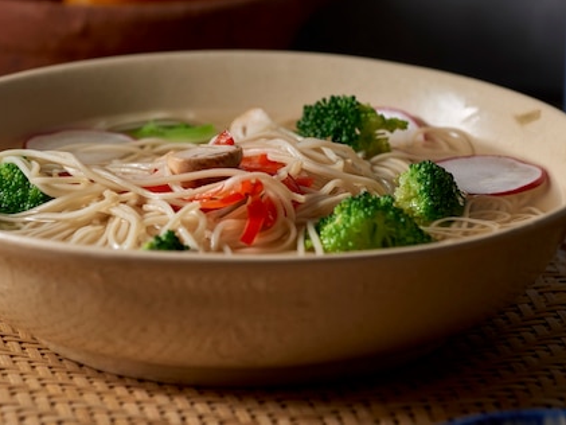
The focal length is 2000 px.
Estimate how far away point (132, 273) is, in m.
0.550
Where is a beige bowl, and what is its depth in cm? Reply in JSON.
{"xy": [219, 288], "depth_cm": 55.2}
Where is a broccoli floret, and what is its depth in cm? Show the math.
Position in the image: (369, 225)
Edges: (317, 226), (429, 236)
Apparent size = √((429 − 317)² + (236 − 226)²) = 112 px
Real size ≈ 3.3 cm
Depth = focal length × real size / apparent size = 2000 × 3.3 / 112 = 58.9 cm
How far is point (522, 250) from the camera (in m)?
0.576
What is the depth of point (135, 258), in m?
0.546
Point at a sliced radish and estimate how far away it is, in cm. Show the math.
Position in the image: (494, 174)
Edges: (437, 162), (546, 179)
Apparent size = √((546 − 437)² + (179 − 162)²) = 110 px
Real size ≈ 3.7 cm
Depth = focal length × real size / apparent size = 2000 × 3.7 / 110 = 67.3 cm
